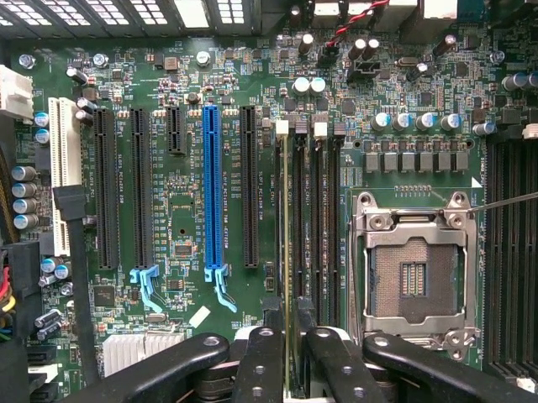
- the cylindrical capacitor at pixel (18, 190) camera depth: 184 millimeters.
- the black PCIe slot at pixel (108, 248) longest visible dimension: 90 millimeters.
